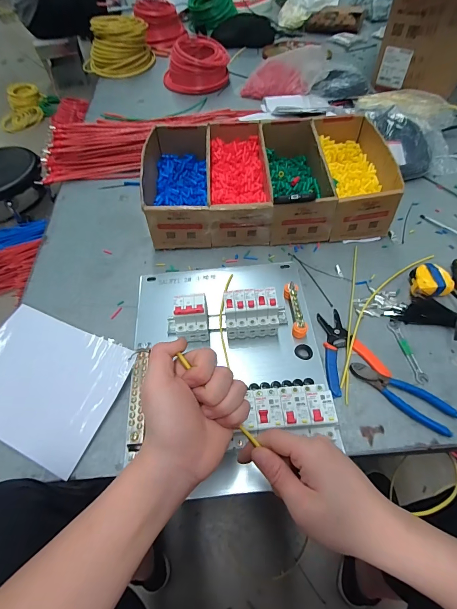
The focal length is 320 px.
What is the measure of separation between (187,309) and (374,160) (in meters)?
0.598

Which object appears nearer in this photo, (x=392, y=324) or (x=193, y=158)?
(x=392, y=324)

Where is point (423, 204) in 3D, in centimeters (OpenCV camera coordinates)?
(47.5, -24.3, 77.4)

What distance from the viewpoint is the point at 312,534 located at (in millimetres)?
268

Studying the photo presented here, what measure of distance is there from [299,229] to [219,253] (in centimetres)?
18.0

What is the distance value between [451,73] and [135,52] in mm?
1143

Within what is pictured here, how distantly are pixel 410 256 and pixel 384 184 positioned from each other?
172 millimetres

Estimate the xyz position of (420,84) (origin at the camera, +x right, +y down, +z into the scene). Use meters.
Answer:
(0.612, -0.704, 1.013)

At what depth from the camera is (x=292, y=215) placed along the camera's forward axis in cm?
63.8

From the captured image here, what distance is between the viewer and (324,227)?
67.2 centimetres

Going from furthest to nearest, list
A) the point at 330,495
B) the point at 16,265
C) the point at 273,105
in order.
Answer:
the point at 16,265
the point at 273,105
the point at 330,495

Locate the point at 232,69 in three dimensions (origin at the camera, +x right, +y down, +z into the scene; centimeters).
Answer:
(1.8, -94.8, 128.0)

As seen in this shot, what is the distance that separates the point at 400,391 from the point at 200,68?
46.93 inches

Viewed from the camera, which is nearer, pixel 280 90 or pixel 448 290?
pixel 448 290

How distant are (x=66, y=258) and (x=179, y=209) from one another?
0.965ft

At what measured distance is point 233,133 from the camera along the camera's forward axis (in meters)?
0.813

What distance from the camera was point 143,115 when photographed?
1.103m

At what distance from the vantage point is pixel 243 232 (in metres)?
0.678

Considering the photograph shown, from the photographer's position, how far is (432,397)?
50.6 centimetres

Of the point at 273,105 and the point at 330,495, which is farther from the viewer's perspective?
the point at 273,105

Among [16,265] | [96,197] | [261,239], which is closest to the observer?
[261,239]

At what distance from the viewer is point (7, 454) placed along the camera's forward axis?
0.473 metres

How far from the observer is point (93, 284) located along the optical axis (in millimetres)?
664
